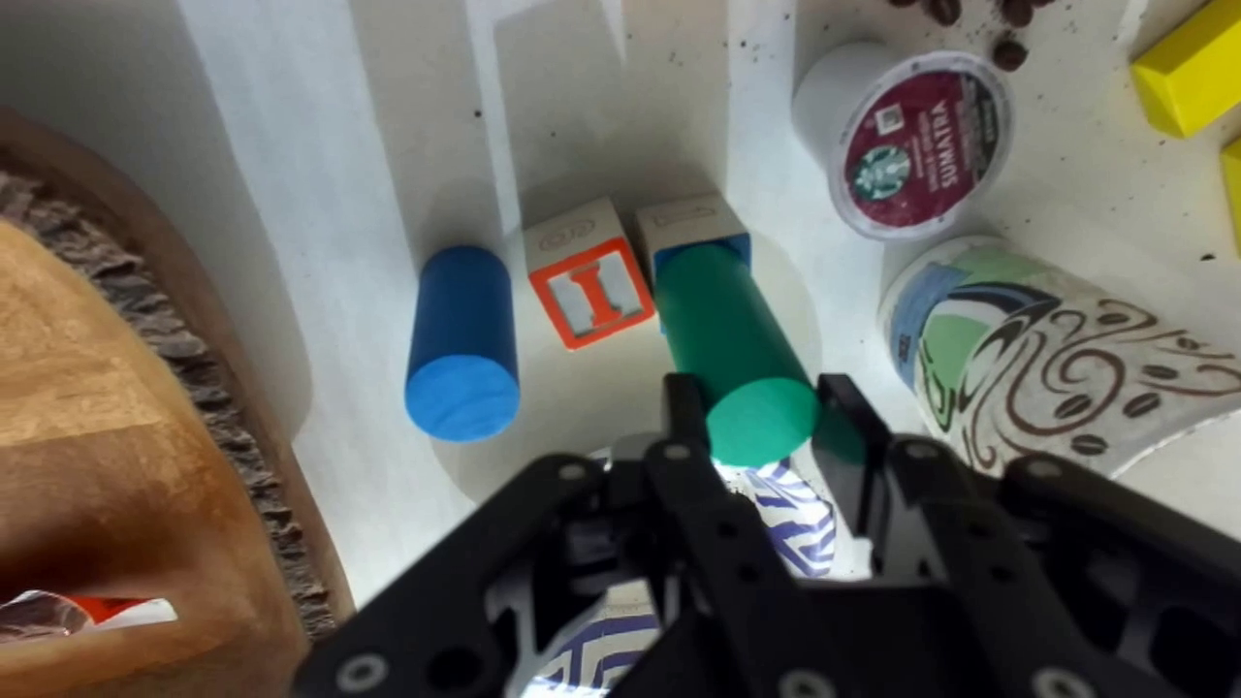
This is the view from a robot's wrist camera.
<question>What's the distance between the green cylindrical block seen at (730, 347) and the letter block seen at (588, 282)? Reply in plain English.</question>
<answer>A string stretched from the green cylindrical block seen at (730, 347) to the letter block seen at (588, 282) would measure 5.5 cm.</answer>
<question>Is the width of the green cylindrical block seen at (730, 347) above 1 cm? Reply YES or NO.</question>
<answer>YES</answer>
<question>What's the grasp width for the letter block seen at (588, 282)? Reply in plain English.</question>
<answer>To fit around the letter block seen at (588, 282), the fingers should spread 3.0 cm.</answer>
<question>Any idea how wide the blue cylindrical block seen at (462, 391) is? Reply in plain English.</question>
<answer>Measured across, the blue cylindrical block seen at (462, 391) comes to 2.6 cm.</answer>
<question>What distance separates the green cylindrical block seen at (730, 347) from the camera? Reply in plain English.</question>
<answer>The green cylindrical block seen at (730, 347) has a depth from the camera of 16.4 cm.</answer>
